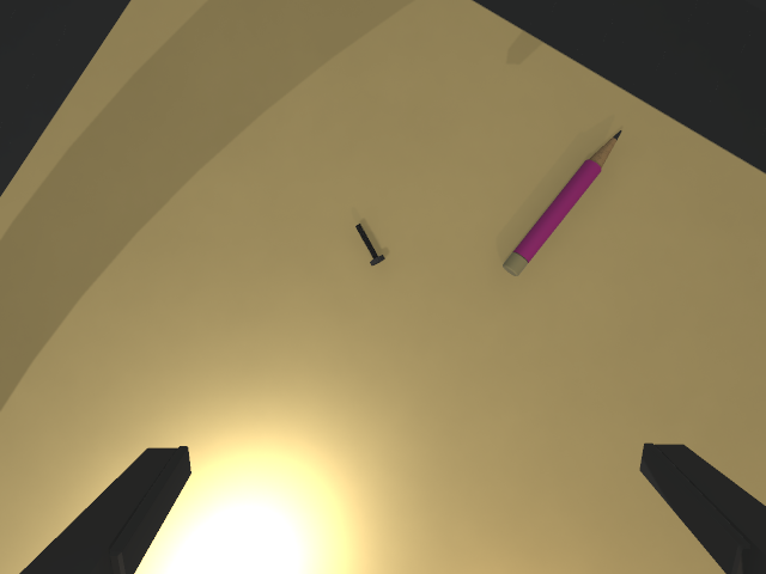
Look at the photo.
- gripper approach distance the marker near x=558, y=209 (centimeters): 26.7
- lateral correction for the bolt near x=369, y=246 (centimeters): left by 1.4
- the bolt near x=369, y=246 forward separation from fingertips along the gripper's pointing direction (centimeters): 27.4
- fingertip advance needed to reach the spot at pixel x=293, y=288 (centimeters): 27.4
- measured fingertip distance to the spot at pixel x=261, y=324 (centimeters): 29.2
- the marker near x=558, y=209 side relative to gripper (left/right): right
